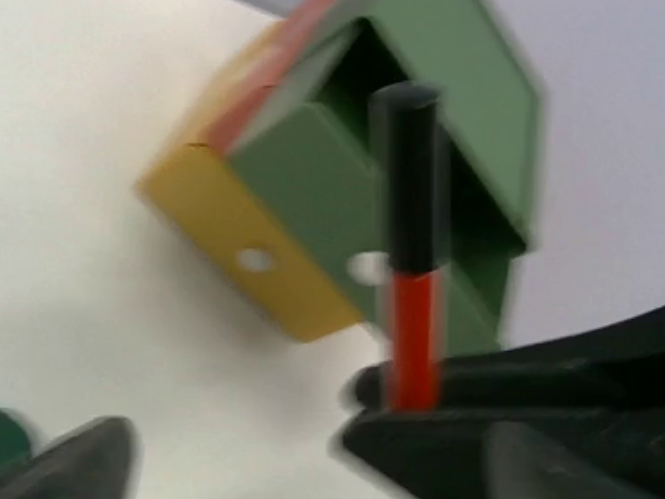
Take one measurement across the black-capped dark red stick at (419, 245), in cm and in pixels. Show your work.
Actual size ≈ 1.3 cm
Endpoints: (388, 247), (445, 244)
Apparent size = √((445 − 388)² + (247 − 244)²) = 57 px
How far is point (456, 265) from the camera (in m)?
0.472
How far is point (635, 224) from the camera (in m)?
0.704
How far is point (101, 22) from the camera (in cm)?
53.1
